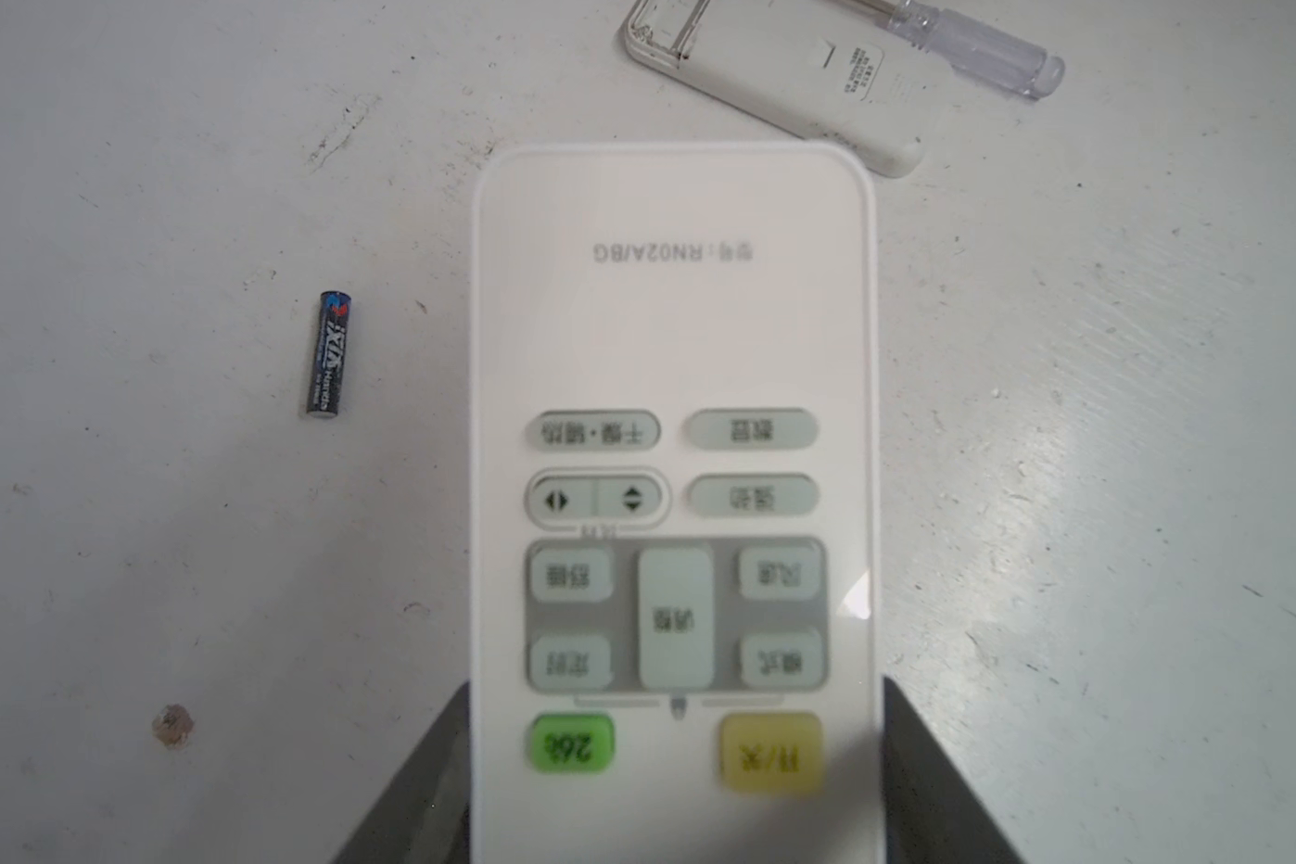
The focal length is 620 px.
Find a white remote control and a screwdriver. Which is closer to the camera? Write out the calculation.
White remote control: pixel (673, 271), depth ~ 8.2 cm
Screwdriver: pixel (982, 50), depth ~ 27.0 cm
Compare the depths: 8.2 < 27.0
Closer: white remote control
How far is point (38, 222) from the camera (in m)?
0.246
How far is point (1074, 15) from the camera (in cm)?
28.3
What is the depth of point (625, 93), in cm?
26.9
